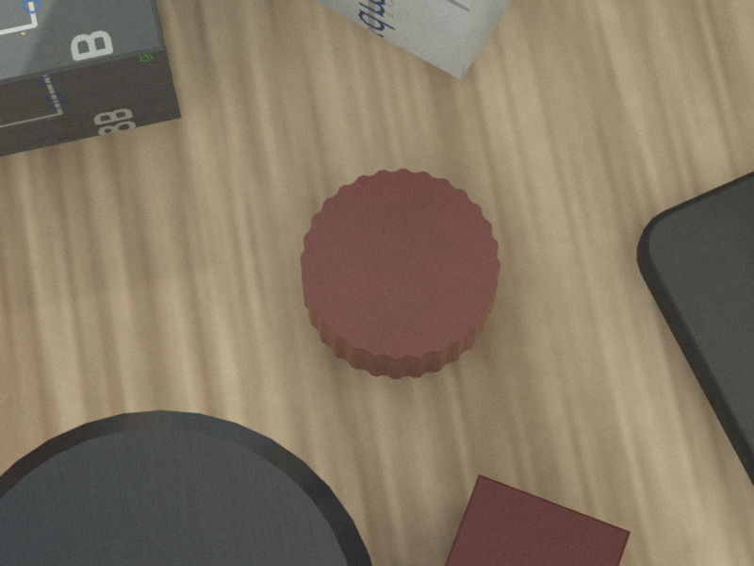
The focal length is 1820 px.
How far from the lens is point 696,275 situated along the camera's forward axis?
416mm

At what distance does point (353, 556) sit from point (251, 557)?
17 millimetres

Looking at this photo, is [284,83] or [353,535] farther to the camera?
[284,83]

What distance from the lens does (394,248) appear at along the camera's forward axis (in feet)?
1.338

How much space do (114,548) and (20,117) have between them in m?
0.150

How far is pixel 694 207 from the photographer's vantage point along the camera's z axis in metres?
0.422

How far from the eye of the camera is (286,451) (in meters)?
0.303

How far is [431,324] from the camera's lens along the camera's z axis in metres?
0.403

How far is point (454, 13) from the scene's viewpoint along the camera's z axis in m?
0.409

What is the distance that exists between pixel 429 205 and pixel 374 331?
3.2 cm

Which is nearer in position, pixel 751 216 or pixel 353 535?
pixel 353 535

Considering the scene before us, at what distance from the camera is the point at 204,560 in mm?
294

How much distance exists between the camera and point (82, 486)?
29.8cm

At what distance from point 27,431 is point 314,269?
0.075 m

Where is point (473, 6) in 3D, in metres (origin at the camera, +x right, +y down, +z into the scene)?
(0.022, -0.062, 0.406)

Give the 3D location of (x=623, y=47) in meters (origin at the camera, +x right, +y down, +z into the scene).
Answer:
(0.060, -0.057, 0.443)

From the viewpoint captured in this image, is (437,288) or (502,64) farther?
(502,64)
